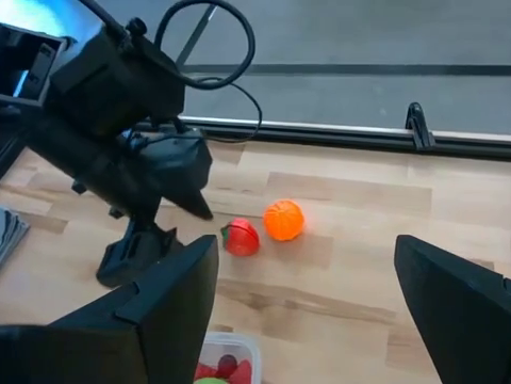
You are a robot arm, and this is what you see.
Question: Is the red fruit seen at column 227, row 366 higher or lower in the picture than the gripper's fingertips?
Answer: lower

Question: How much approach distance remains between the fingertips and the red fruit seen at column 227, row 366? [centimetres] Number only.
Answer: 18.4

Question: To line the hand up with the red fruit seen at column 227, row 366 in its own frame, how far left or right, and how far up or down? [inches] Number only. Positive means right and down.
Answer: [-2.8, 9.8]

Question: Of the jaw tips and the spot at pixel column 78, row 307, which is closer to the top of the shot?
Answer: the jaw tips

